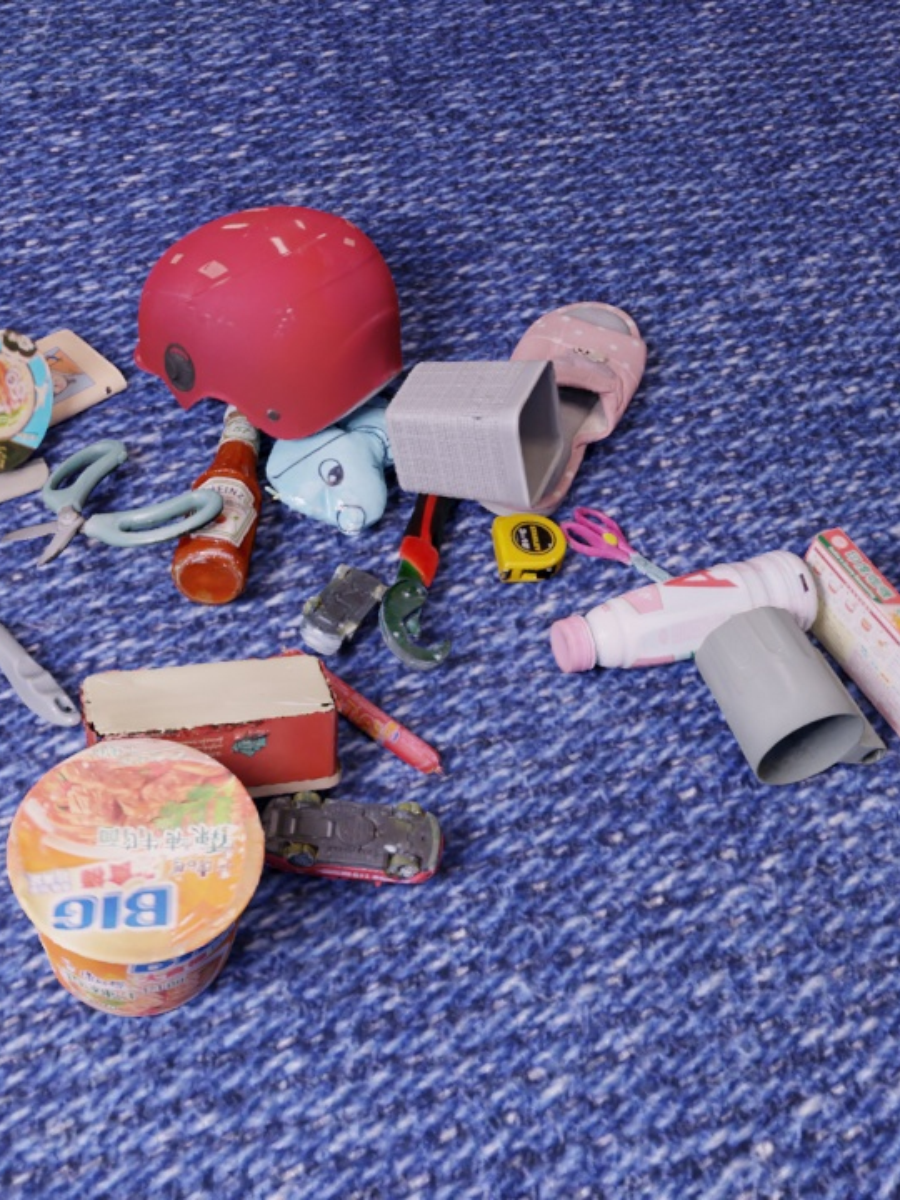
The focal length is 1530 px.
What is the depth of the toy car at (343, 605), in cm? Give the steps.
Opposite edges: (372, 574), (307, 647)
Real size across the view ≈ 7.3 cm
Apparent size = √((372 - 307)² + (647 - 574)²) = 98 px
Distance from the camera = focal length × real size / apparent size = 1530 × 7.3 / 98 = 114.0 cm
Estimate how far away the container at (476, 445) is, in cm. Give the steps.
Opposite edges: (387, 432), (563, 432)
Real size across the view ≈ 13.7 cm
Apparent size = 563 - 387 = 176 px
Distance from the camera = focal length × real size / apparent size = 1530 × 13.7 / 176 = 119.1 cm
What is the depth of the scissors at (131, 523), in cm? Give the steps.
Opposite edges: (3, 536), (220, 497)
Real size across the view ≈ 16.5 cm
Apparent size = √((220 - 3)² + (536 - 497)²) = 220 px
Distance from the camera = focal length × real size / apparent size = 1530 × 16.5 / 220 = 114.8 cm
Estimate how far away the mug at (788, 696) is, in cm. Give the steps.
Opposite edges: (727, 620), (826, 770)
Real size across the view ≈ 13.0 cm
Apparent size = √((826 - 727)² + (770 - 620)²) = 180 px
Distance from the camera = focal length × real size / apparent size = 1530 × 13.0 / 180 = 110.5 cm
